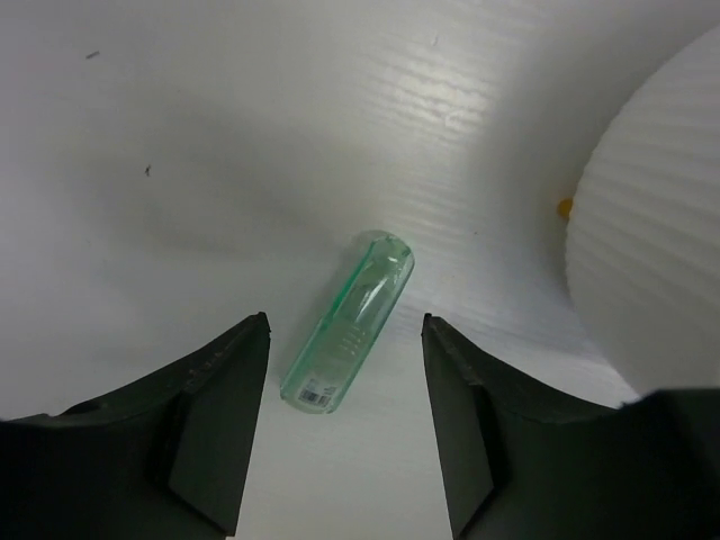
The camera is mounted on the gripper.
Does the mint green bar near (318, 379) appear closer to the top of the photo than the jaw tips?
No.
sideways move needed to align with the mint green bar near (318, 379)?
0.012 m left.
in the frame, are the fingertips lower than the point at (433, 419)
No.
